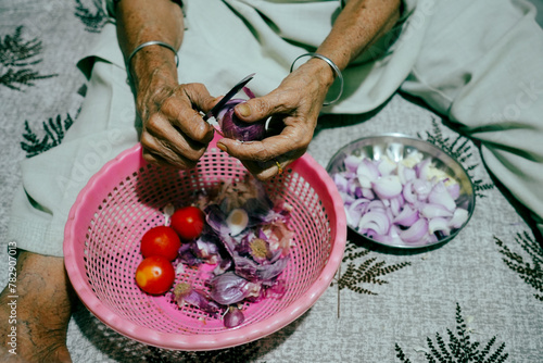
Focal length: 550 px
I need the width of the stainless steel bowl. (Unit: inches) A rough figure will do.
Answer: 8 inches.
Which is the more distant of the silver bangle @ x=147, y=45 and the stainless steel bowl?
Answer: The stainless steel bowl.
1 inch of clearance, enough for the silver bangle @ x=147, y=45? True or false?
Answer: False.
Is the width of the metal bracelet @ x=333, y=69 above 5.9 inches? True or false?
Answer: False.
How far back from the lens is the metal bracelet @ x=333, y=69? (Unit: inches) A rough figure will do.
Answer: 26 inches.
